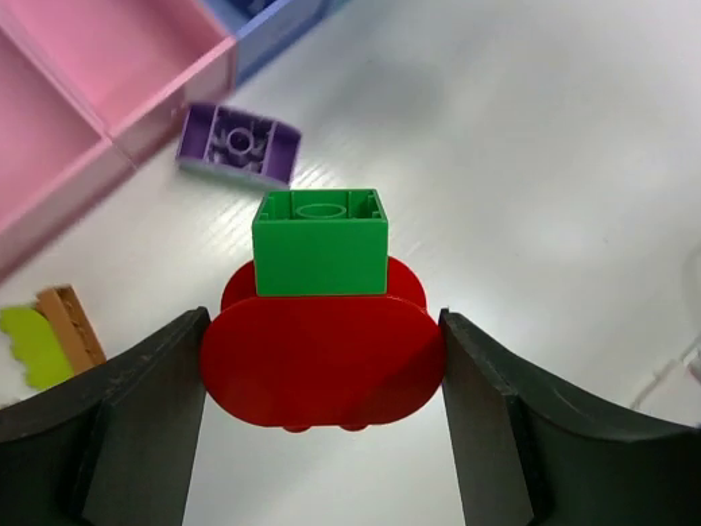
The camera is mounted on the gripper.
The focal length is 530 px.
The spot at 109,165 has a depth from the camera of 10.5 in.
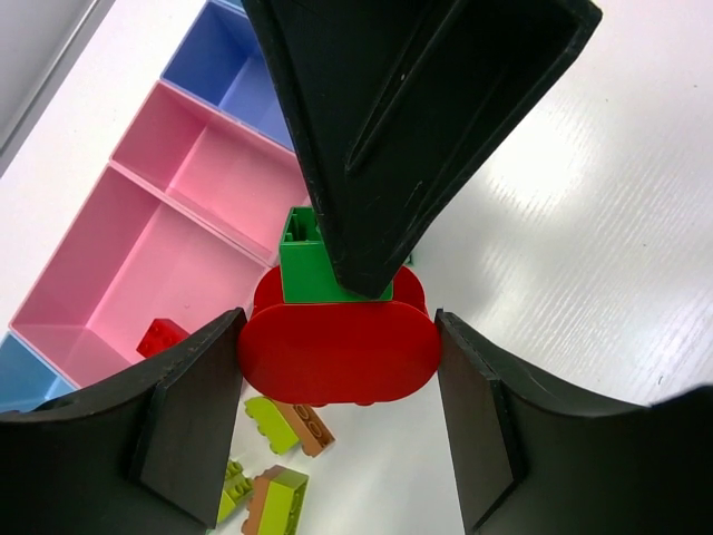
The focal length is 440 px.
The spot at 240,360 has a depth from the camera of 5.3 in.
